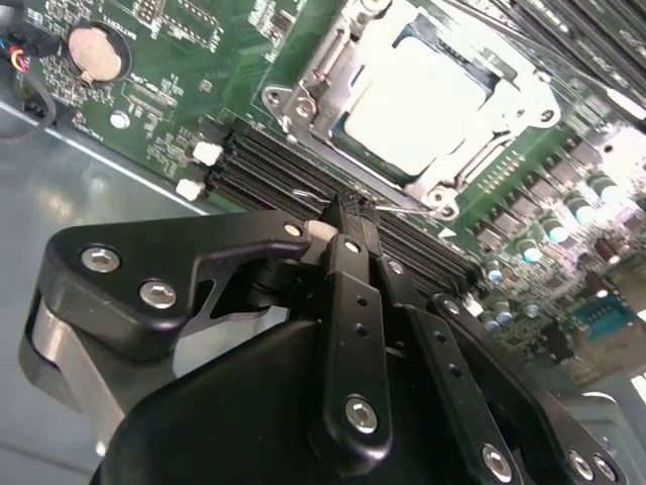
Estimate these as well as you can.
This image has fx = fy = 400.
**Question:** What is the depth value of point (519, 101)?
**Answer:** About 151 mm

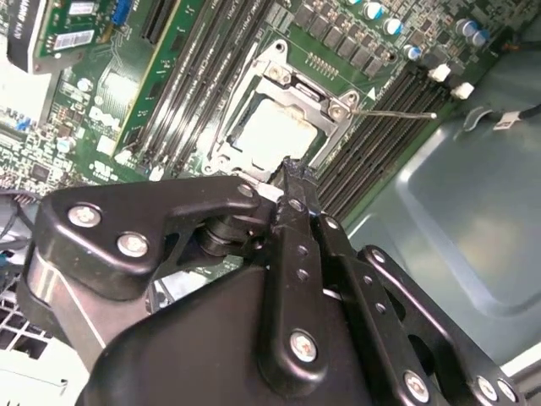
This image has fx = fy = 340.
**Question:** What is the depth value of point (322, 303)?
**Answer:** About 77 mm

